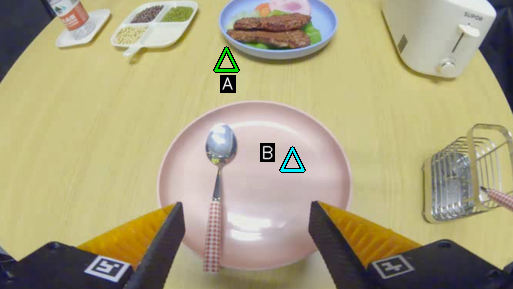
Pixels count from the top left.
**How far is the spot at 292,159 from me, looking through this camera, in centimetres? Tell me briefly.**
Maybe 28.3 cm.

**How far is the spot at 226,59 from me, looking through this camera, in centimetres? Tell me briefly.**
Close to 36.3 cm.

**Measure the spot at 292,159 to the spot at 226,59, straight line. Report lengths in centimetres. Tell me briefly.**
approx 20.6 cm

